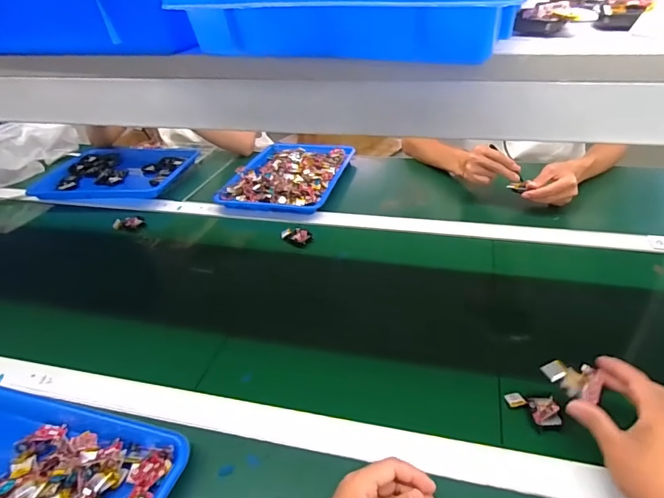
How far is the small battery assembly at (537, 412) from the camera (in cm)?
50.1
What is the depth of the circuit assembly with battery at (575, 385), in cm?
45.8
